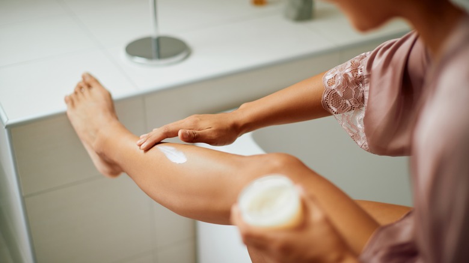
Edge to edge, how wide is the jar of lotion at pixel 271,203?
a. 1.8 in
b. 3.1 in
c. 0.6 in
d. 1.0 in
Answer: b
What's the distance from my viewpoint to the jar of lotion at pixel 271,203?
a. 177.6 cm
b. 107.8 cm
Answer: b
